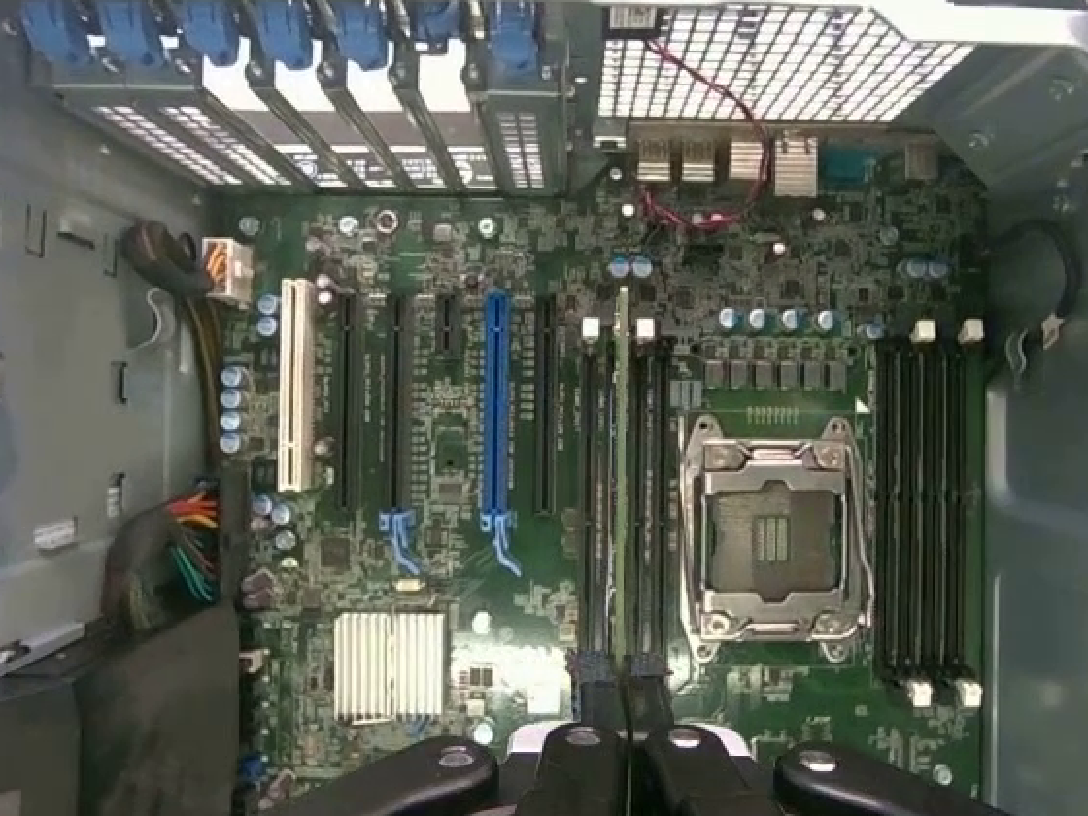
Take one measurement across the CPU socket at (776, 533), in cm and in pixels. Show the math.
Real size ~ 8.4 cm
Edges: (776, 440), (776, 640)
Size in pixels = 640 - 440 = 200 px
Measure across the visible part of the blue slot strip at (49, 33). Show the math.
Real size ~ 1.5 cm
Edges: (30, 38), (83, 25)
Size in pixels = sqrt((83 - 30)**2 + (38 - 25)**2) = 55 px
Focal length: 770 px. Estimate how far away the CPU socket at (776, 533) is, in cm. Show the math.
Distance = focal length * real size / size in pixels = 770 * 8.4 / 200 = 32.3 cm
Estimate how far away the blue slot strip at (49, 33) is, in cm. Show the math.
Distance = focal length * real size / size in pixels = 770 * 1.5 / 55 = 21.0 cm
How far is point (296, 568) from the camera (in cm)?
32.2
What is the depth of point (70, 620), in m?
0.237
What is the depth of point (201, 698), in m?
0.268
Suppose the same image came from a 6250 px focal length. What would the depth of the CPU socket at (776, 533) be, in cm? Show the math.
Distance = focal length * real size / size in pixels = 6250 * 8.4 / 200 = 262.5 cm
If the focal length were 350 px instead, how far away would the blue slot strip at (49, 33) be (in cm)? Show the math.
Distance = focal length * real size / size in pixels = 350 * 1.5 / 55 = 9.5 cm
